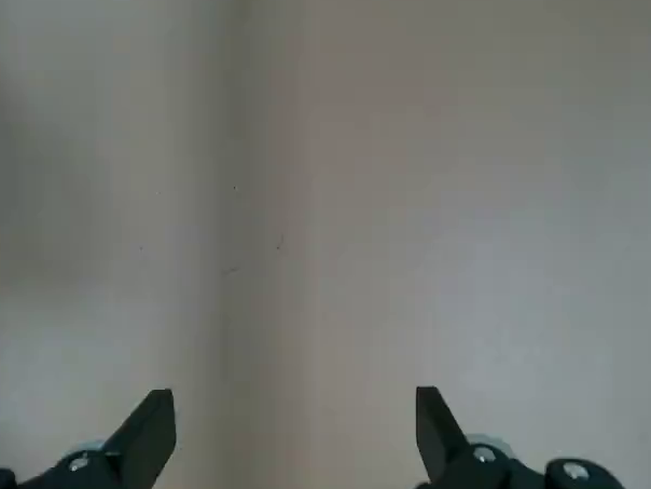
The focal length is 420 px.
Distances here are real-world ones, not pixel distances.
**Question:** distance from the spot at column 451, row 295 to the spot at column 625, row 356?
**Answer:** about 273 millimetres

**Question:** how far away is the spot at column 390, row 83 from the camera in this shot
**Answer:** about 568 millimetres

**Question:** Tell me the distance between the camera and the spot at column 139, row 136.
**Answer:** about 564 millimetres

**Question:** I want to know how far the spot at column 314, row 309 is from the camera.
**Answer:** about 591 millimetres

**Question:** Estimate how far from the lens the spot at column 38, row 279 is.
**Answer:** about 576 millimetres

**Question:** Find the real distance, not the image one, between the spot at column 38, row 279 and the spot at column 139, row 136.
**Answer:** about 246 millimetres

